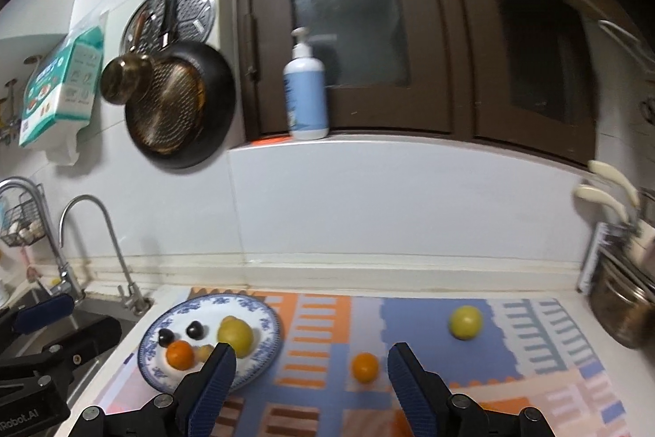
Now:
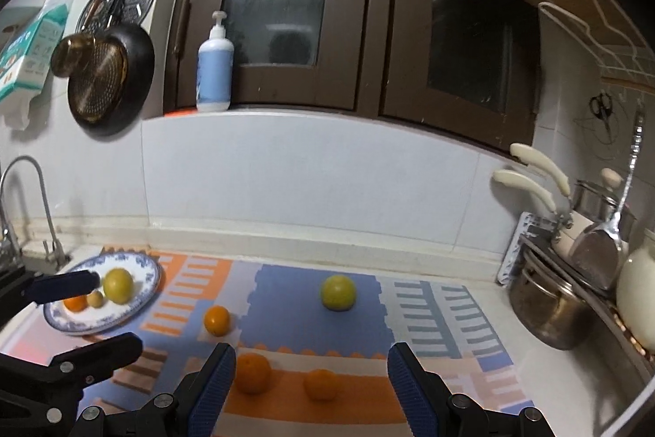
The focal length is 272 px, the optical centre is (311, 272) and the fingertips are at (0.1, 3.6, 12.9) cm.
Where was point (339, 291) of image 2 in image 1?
[469, 322]
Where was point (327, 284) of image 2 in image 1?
[456, 315]
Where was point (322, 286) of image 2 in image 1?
[450, 317]
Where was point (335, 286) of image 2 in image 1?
[465, 318]
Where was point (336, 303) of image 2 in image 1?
[467, 334]
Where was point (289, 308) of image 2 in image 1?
[424, 342]
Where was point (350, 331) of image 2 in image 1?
[481, 358]
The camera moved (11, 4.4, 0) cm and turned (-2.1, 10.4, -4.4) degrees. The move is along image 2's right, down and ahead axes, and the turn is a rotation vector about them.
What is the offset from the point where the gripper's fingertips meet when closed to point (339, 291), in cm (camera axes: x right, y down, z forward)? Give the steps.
Same point in image 1: (469, 322)
Lens distortion: too large to triangulate
Depth ≈ 34.9 cm
Right of the camera = (x - centre x) * depth / focal length = (339 - 311) * 34.9 / 272 = 3.6 cm
Down from the camera = (y - centre y) * depth / focal length = (291 - 272) * 34.9 / 272 = 2.4 cm
Offset = (right, down, depth) - fingertips = (3.6, 2.4, 34.9) - (0.1, 3.6, 12.9) = (3.5, -1.2, 22.0) cm
Is that point where the fingertips would close? no
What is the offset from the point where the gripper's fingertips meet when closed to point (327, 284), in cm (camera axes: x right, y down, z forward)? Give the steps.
Same point in image 1: (456, 315)
Lens distortion: too large to triangulate
Depth ≈ 35.9 cm
Right of the camera = (x - centre x) * depth / focal length = (327 - 311) * 35.9 / 272 = 2.1 cm
Down from the camera = (y - centre y) * depth / focal length = (284 - 272) * 35.9 / 272 = 1.6 cm
Offset = (right, down, depth) - fingertips = (2.1, 1.6, 35.9) - (0.1, 3.6, 12.9) = (2.0, -2.0, 23.0) cm
Is that point where the fingertips would close? no
